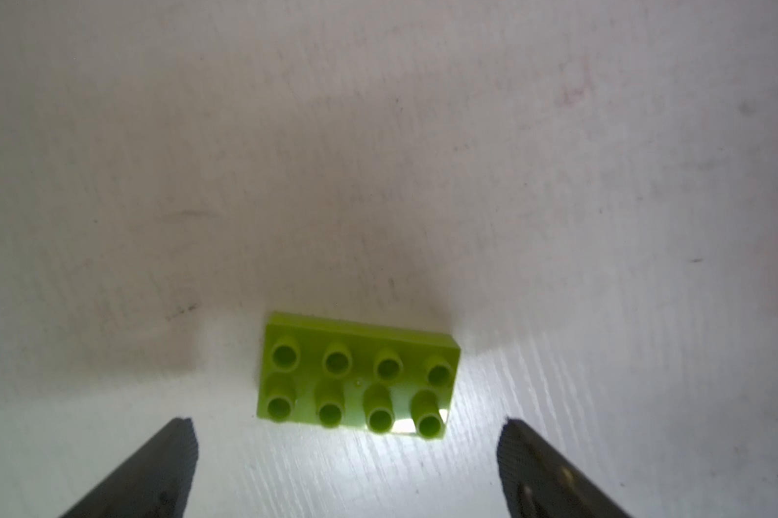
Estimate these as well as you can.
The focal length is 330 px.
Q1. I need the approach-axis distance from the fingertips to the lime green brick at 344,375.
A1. about 1.3 cm

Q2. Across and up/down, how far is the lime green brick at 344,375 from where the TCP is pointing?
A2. 0.1 cm to the left, 0.9 cm up

